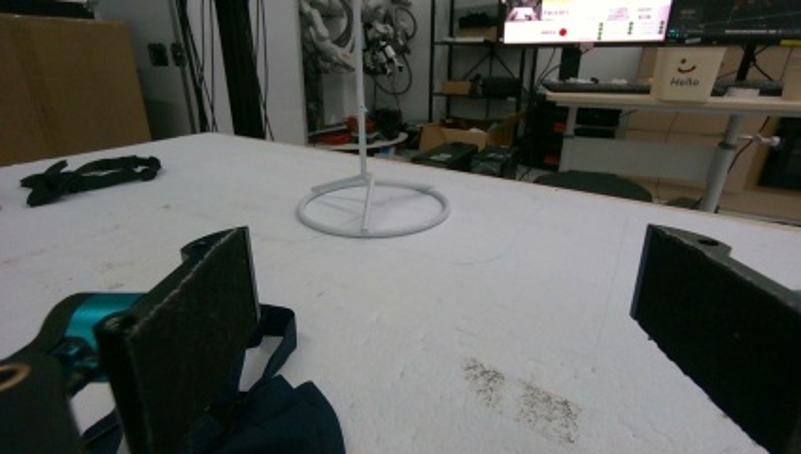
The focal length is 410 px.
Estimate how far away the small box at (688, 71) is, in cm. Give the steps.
Real size ≈ 14.5 cm
Edge pixels: (688, 48), (688, 101)
Size in the image = 101 − 48 = 53 px
Depth = focal length × real size ÷ size in the image = 410 × 14.5 ÷ 53 = 112.2 cm
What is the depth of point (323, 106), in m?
3.18
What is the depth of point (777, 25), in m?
1.34
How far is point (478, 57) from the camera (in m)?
3.14
